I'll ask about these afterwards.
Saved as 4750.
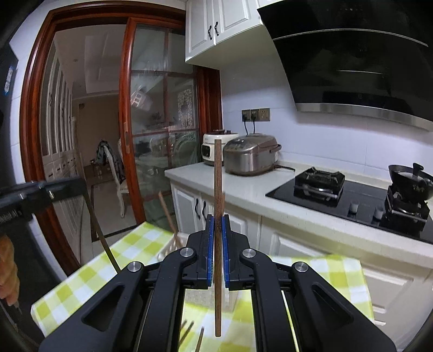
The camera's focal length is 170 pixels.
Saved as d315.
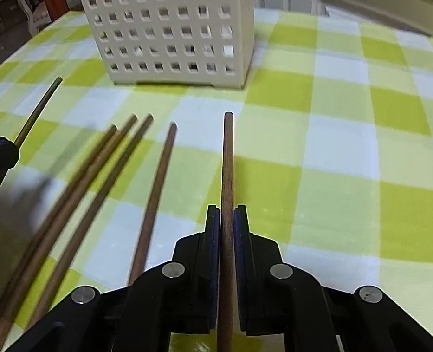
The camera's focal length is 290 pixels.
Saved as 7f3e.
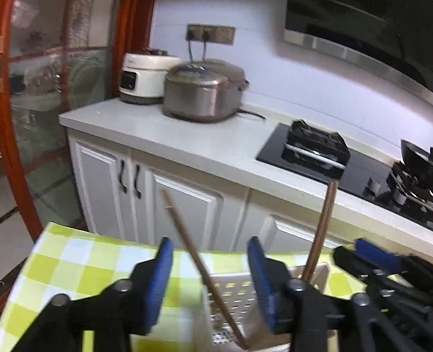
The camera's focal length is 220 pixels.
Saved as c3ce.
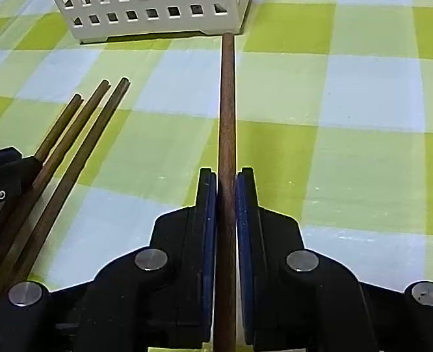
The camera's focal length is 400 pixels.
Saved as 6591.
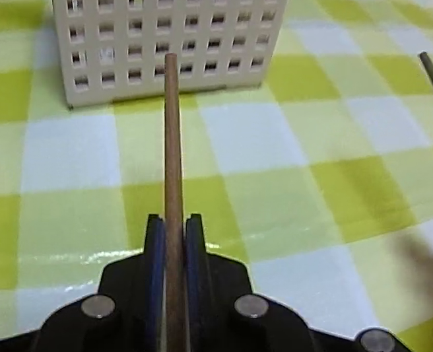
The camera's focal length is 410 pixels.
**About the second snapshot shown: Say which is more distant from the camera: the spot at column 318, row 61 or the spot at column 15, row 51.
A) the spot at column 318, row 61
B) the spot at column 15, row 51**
B)

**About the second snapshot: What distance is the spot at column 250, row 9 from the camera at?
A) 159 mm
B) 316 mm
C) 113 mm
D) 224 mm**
D)

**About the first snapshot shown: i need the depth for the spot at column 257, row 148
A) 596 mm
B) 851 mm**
B)

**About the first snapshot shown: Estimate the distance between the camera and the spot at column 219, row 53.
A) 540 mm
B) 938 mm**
B)

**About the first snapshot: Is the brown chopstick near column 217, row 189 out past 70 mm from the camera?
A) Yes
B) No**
A)

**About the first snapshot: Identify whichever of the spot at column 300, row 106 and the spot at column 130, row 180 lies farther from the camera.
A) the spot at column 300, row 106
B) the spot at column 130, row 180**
B)

